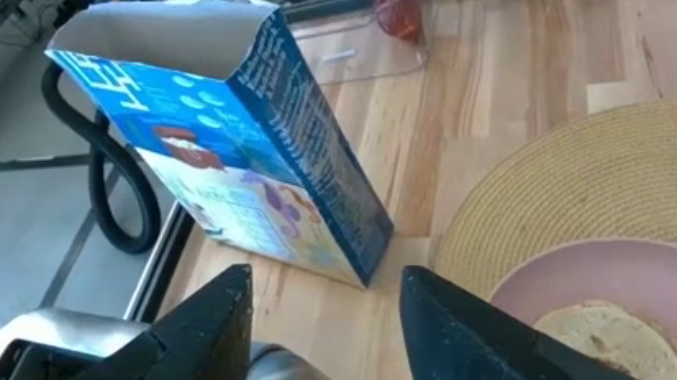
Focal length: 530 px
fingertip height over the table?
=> Approx. 332 mm
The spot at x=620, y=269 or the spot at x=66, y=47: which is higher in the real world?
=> The spot at x=66, y=47
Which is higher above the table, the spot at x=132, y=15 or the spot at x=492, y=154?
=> The spot at x=132, y=15
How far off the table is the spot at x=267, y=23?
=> Approx. 267 mm
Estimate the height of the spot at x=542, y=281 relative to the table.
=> Approx. 23 mm
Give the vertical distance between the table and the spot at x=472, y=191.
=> Approx. 0 mm
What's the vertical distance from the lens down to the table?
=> Approx. 425 mm
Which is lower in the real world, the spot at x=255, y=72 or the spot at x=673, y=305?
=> The spot at x=673, y=305
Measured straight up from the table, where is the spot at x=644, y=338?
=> Approx. 24 mm
